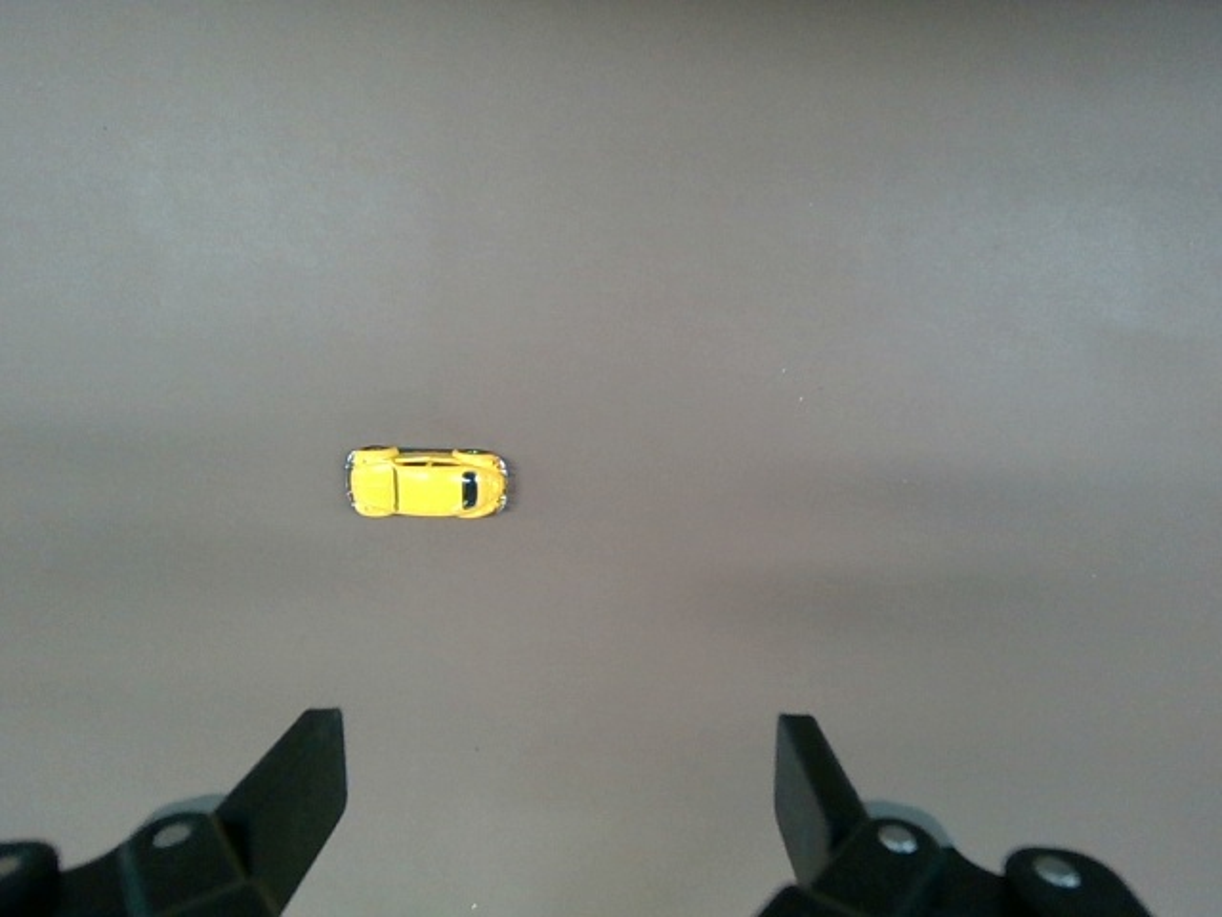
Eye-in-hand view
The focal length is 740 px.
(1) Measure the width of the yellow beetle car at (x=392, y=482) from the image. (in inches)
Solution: 1.7 inches.
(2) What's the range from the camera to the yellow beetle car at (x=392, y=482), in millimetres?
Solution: 495 millimetres.
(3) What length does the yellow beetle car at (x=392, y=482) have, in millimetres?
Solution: 107 millimetres.
